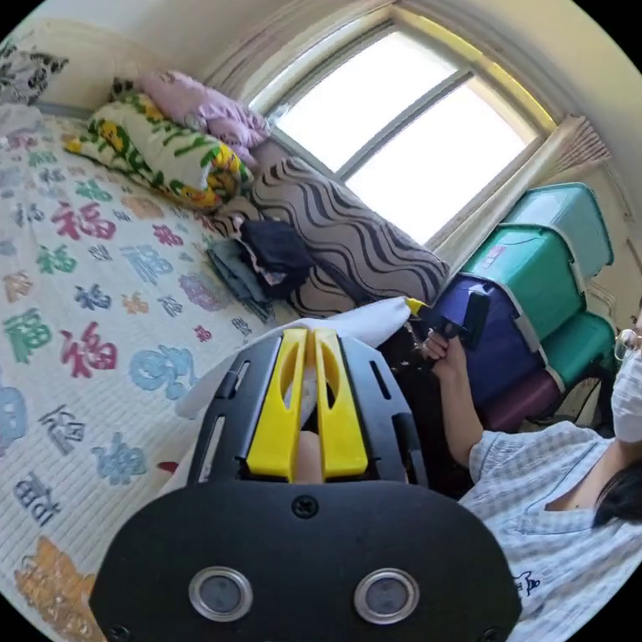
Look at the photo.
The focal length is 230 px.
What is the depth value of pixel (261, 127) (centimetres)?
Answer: about 108.4 cm
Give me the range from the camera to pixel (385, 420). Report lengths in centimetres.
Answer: about 7.3 cm
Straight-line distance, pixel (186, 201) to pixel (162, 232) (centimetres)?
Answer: about 34.6 cm
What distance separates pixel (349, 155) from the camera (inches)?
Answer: about 54.0 in
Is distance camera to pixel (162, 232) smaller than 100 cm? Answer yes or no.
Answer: yes
